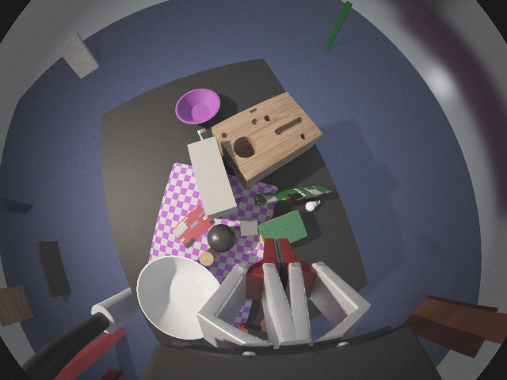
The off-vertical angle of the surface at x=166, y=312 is 43 deg.
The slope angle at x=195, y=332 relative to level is 64 deg.
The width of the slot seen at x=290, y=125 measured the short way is 0.6 in.
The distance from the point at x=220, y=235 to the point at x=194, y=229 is 3.3 in.
